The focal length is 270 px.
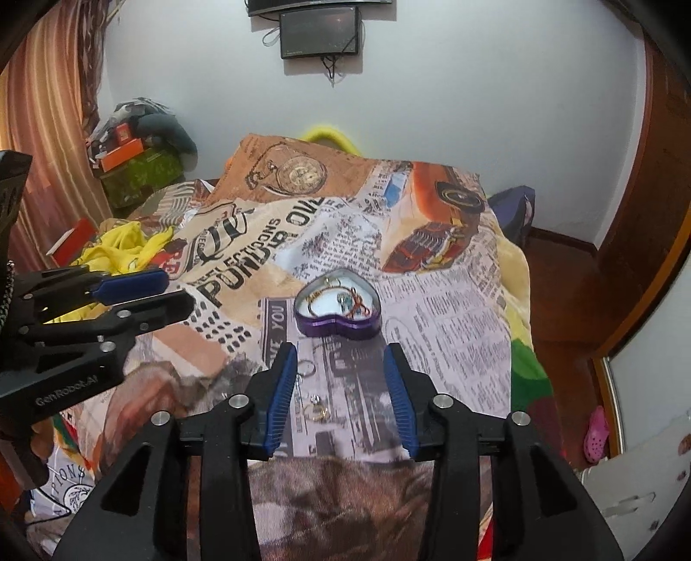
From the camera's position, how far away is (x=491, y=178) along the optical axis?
1258 mm

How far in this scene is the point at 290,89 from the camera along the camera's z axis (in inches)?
44.36

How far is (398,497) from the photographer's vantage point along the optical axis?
16.1 cm

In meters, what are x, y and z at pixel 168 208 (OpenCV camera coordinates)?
(-0.712, -0.327, 0.932)

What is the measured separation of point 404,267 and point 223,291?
0.858 feet

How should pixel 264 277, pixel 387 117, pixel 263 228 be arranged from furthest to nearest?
pixel 387 117 → pixel 263 228 → pixel 264 277

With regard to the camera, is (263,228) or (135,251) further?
(135,251)

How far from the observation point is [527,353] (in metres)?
0.268

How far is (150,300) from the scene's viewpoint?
121 millimetres

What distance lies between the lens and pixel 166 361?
0.748 feet

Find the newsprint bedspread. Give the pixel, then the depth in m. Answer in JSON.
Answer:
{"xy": [453, 310], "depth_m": 0.321}

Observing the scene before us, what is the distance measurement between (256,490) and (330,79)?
151.7 centimetres

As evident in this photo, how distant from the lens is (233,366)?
244 millimetres

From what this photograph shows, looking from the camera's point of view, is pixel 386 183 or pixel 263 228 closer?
pixel 263 228

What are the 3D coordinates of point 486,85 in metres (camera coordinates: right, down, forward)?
(0.756, -1.008, 0.899)

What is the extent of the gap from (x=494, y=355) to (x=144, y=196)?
4.842ft

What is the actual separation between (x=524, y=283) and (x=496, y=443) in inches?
20.23

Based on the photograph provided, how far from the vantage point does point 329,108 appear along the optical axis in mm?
1182

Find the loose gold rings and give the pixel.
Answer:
(315, 410)
